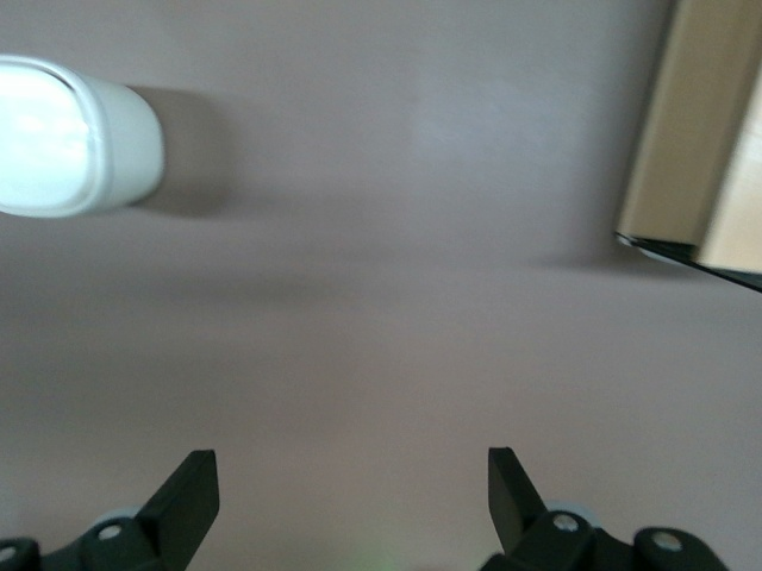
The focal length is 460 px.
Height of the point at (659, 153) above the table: 3.6 cm
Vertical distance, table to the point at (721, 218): 15.1 cm
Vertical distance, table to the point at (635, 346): 0.0 cm
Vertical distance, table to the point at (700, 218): 13.3 cm
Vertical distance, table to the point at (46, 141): 13.6 cm
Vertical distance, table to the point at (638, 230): 3.6 cm
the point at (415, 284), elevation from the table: 0.0 cm
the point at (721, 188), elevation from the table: 14.6 cm
